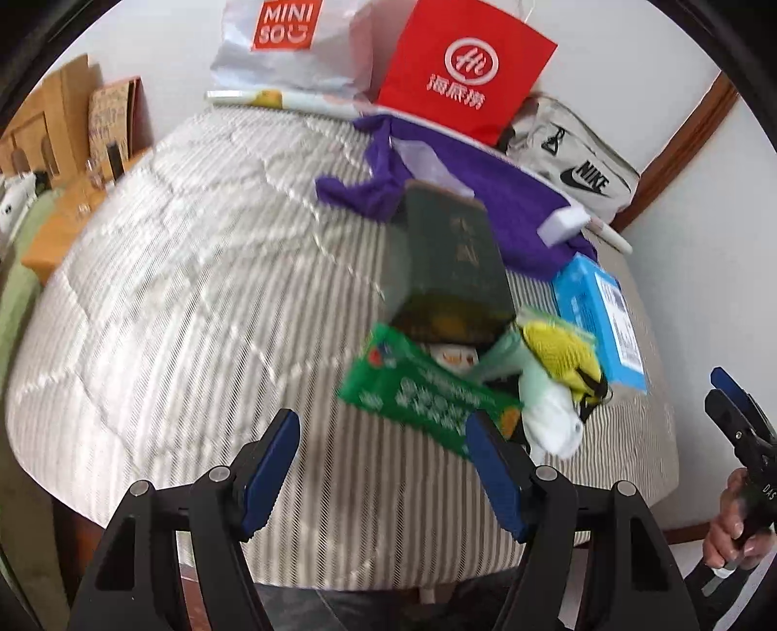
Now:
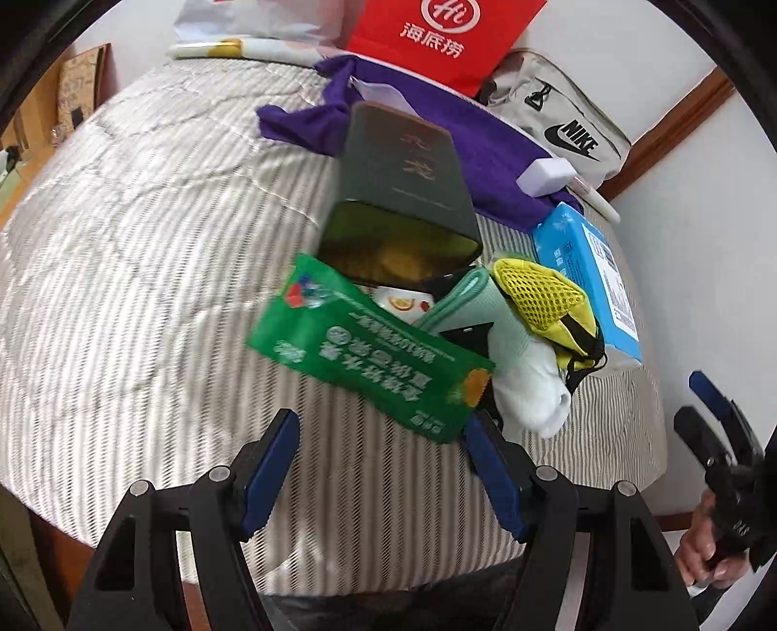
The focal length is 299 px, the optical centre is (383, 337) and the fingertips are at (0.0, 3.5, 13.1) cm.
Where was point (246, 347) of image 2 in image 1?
[336, 397]
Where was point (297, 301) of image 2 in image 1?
[378, 361]
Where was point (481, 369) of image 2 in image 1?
[514, 408]
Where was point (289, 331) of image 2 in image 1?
[371, 384]
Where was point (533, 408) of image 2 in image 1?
[553, 436]
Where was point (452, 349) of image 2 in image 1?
[492, 394]
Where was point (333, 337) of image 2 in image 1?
[404, 387]
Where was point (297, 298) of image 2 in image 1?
[378, 359]
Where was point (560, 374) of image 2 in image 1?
[575, 408]
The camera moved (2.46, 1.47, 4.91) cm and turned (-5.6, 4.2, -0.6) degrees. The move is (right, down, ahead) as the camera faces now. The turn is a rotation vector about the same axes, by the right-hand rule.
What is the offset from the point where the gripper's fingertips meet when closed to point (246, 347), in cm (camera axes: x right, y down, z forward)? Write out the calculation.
In image 1: (336, 397)
Lens distortion: too large to triangulate
Depth ~ 14.0 cm
Right of the camera ~ -7.0 cm
Down from the camera ~ 0.5 cm
Offset = (right, down, depth) - fingertips = (-7.0, 0.5, 14.0) - (0.0, 3.5, 13.1) = (-7.0, -3.0, 0.9) cm
If I closed now, would that point be between the fingertips? no
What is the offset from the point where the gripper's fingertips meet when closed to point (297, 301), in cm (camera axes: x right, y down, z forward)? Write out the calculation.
In image 1: (378, 361)
Lens distortion: small
With the camera's turn undone = (378, 361) rotated by (5.6, -4.2, 0.6) degrees = (356, 332)
Shift in x = 356 - 297 = 59 px
Pixels from centre = 356 - 383 = -27 px
Depth = (focal length * move right - pixels from centre * move ahead) / shift = (299 * 2.46 - (-27) * 4.91) / 59 = (735.54 - (-132.57)) / 59 = 868.11 / 59 = 14.7 cm
Right of the camera ~ -4.4 cm
Down from the camera ~ -1.8 cm
Offset = (right, down, depth) - fingertips = (-4.4, -1.8, 14.7) - (0.0, 3.5, 13.1) = (-4.4, -5.3, 1.6) cm
If I closed now, would that point be between the fingertips? no
